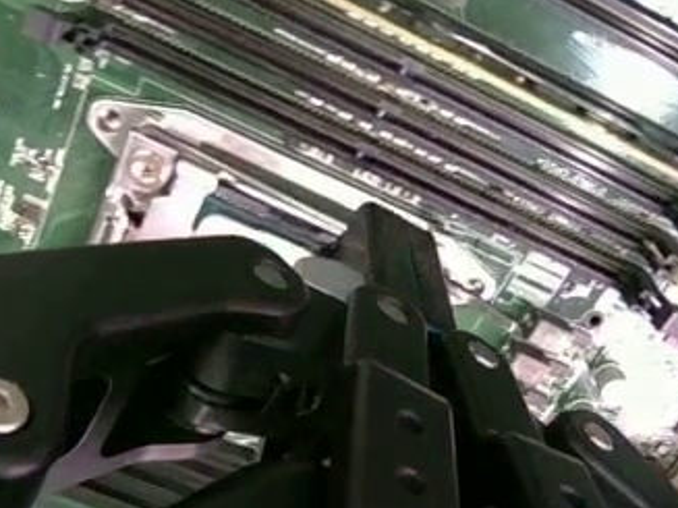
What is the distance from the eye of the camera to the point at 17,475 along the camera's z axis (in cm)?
6.9

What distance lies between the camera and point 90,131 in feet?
0.620

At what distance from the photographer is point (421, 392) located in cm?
10.1

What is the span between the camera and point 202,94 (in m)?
0.181

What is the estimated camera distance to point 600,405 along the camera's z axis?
214mm

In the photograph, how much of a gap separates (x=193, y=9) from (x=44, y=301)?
4.00 inches

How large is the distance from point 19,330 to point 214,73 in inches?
4.21

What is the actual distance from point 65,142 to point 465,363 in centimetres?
11.4

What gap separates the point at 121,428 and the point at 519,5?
0.121 m

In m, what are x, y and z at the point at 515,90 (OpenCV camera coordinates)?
(0.038, -0.035, 0.181)

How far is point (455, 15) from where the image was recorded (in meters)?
0.175

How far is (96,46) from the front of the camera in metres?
0.170

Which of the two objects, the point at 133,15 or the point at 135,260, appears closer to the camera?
the point at 135,260

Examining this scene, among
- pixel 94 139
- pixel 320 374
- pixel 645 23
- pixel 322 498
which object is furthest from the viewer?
pixel 94 139

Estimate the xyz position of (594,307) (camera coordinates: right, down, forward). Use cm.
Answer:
(6.4, 1.4, 20.6)

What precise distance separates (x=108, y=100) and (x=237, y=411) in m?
0.099

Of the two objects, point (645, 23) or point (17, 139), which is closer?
point (645, 23)

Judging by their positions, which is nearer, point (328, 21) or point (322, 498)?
point (322, 498)

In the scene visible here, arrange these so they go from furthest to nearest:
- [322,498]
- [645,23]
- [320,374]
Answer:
[645,23] → [320,374] → [322,498]

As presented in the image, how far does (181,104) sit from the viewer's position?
0.610 feet

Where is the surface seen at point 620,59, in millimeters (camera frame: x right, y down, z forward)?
(60, -41, 178)

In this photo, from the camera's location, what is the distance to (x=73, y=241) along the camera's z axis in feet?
0.658

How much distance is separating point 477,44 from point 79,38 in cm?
8.2
